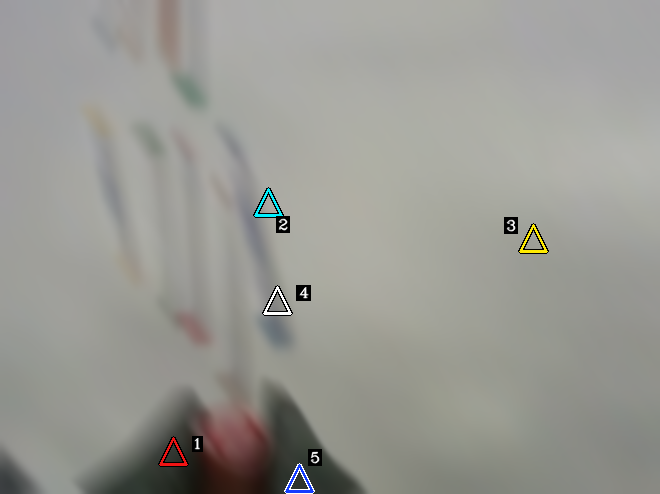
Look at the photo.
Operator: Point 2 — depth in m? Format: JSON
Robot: {"value_m": 0.360}
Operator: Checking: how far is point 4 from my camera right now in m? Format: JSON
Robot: {"value_m": 0.351}
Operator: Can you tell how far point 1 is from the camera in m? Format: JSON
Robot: {"value_m": 0.104}
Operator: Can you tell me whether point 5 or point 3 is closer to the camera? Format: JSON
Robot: {"value": "point 5"}
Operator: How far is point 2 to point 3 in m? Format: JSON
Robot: {"value_m": 0.143}
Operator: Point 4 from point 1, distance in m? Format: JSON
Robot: {"value_m": 0.247}
